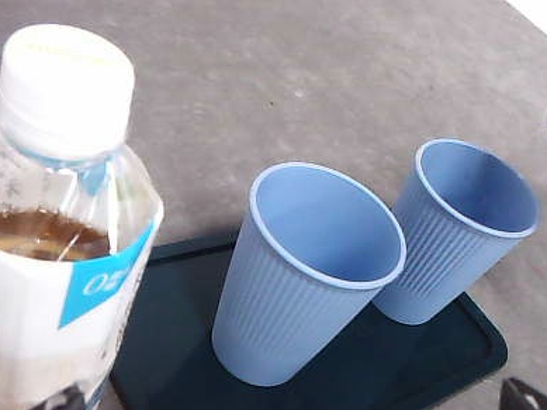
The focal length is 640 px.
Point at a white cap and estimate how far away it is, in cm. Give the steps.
Pixel: (66, 81)
Edge pixels: (53, 158), (73, 27)
Size in the image = √((73 - 53)² + (158 - 27)²) = 133 px
Actual size ≈ 3.3 cm
Distance = focal length × actual size / size in the image = 640 × 3.3 / 133 = 15.9 cm
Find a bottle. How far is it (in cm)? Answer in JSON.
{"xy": [45, 207], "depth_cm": 16.3}
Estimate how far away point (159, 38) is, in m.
0.579
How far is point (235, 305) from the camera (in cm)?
33.2
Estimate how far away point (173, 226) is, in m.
0.430
